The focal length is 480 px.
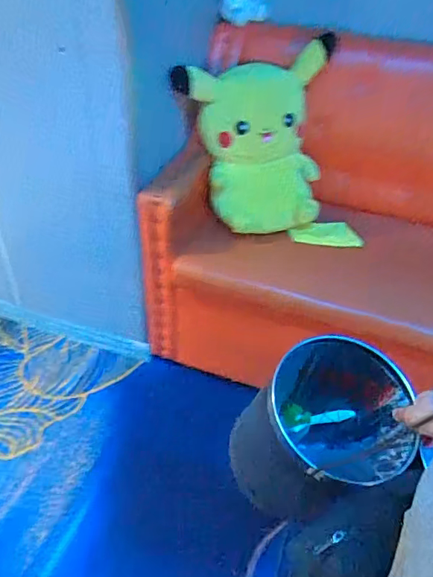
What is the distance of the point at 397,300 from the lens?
151.1 centimetres

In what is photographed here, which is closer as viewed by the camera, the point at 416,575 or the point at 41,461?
the point at 416,575

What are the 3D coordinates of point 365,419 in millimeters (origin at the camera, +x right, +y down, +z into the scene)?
(247, 218, 796)

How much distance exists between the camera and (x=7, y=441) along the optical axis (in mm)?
1480

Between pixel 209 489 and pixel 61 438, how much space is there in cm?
51.2

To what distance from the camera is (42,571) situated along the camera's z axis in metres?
1.301

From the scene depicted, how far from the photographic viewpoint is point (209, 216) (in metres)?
1.439

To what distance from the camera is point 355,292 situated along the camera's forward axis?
1511 mm

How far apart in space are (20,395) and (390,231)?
4.307ft

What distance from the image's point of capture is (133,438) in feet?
5.075

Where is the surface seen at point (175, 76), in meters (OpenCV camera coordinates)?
(-0.103, -0.531, 1.203)

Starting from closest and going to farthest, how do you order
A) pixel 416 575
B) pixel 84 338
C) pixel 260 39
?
1. pixel 416 575
2. pixel 260 39
3. pixel 84 338

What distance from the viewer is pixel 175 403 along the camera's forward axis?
1607 mm

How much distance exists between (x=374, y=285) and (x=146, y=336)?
2.562ft

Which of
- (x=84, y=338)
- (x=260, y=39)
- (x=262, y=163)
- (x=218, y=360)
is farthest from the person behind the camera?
(x=84, y=338)

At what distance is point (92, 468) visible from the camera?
4.774 ft

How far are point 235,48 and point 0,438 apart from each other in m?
1.397

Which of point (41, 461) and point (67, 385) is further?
point (67, 385)

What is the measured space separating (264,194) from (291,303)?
0.337m

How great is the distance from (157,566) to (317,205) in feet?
3.996

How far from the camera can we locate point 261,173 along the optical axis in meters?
1.404

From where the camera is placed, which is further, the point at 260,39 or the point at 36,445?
the point at 36,445

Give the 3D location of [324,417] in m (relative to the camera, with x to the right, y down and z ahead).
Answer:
(0.187, 0.223, 0.830)
